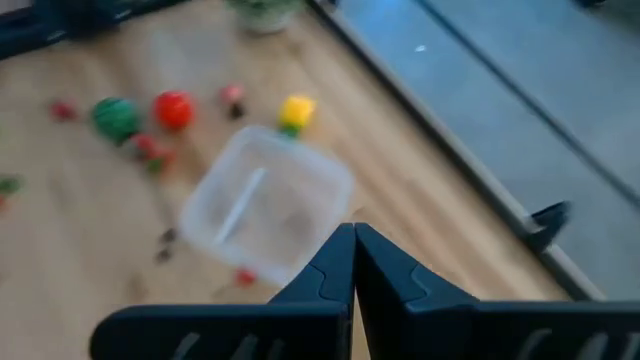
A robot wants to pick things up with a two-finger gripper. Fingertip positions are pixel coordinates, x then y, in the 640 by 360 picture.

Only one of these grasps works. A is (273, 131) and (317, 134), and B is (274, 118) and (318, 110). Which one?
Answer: B

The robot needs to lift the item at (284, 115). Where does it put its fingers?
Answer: [[274, 115], [318, 118]]

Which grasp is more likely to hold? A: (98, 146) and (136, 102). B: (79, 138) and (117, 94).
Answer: A

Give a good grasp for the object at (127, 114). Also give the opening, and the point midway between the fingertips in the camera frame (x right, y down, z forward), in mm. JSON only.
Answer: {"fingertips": [[102, 148], [145, 106]], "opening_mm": 86, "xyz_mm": [-284, -78, 461]}

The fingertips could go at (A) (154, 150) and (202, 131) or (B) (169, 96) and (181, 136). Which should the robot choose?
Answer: B

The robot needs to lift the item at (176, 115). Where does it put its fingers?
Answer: [[153, 124], [199, 106]]

